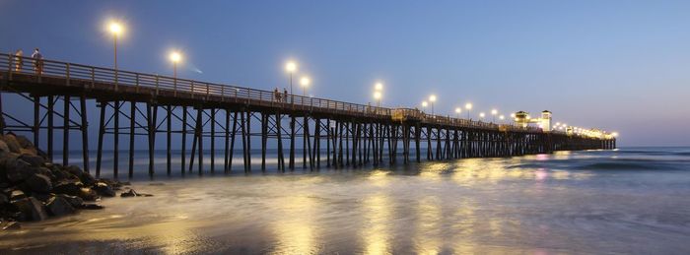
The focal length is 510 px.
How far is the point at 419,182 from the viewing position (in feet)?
90.1

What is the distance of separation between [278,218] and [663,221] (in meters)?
10.8

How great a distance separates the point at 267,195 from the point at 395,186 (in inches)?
290

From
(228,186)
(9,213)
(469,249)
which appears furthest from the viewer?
(228,186)

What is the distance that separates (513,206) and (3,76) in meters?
19.1

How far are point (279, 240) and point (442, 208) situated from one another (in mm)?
7525

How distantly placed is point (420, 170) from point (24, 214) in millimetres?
29523

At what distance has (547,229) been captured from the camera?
1263 centimetres

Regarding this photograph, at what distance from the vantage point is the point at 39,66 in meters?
20.2

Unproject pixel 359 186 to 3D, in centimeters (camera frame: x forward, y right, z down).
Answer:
(2442, 69, 285)

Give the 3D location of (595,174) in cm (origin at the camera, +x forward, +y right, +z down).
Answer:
(3600, 1783, 336)

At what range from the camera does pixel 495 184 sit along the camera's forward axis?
26062 millimetres

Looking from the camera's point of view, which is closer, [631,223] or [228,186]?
[631,223]

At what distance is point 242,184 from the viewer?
2508 cm

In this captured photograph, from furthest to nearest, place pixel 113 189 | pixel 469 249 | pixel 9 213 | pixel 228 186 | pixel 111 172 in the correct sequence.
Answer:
pixel 111 172, pixel 228 186, pixel 113 189, pixel 9 213, pixel 469 249

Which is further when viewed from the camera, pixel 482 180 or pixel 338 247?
pixel 482 180

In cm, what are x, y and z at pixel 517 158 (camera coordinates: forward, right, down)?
(7050, 2408, 425)

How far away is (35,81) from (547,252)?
1919cm

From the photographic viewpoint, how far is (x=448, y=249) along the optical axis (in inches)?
402

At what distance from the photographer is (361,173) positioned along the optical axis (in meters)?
34.0

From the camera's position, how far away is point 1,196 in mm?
12492

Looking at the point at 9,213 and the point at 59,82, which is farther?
the point at 59,82

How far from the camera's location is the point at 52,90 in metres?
21.2
